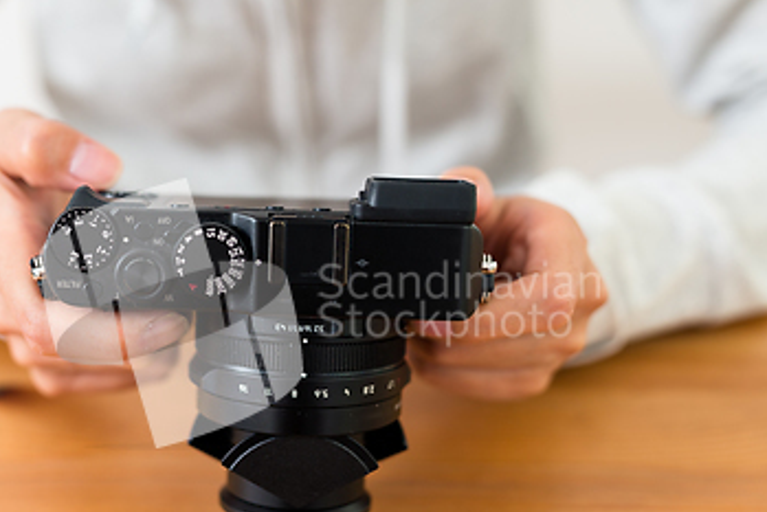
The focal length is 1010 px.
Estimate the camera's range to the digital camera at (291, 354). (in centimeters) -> Close to 25.9cm.
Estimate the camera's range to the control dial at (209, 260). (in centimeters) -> Close to 25.1cm.
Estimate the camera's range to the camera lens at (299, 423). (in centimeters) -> Close to 26.3cm.
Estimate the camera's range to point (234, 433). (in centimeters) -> Close to 27.1cm.
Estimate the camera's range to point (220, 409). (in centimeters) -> Close to 26.9cm.
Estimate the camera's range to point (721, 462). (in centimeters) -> Close to 31.8cm.
